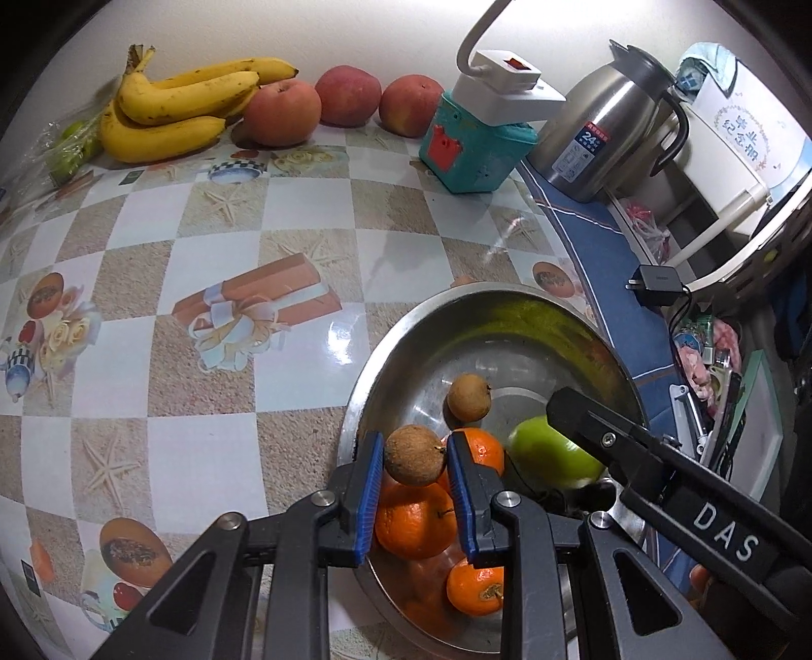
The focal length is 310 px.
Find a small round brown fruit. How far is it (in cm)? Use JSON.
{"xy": [412, 450], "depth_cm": 11.3}
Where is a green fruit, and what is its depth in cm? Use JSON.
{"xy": [539, 452], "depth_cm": 15.2}
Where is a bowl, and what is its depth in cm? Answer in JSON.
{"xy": [508, 333], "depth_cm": 20.6}
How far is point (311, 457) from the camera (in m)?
0.146
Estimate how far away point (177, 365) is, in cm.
13.7
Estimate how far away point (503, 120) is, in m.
0.182
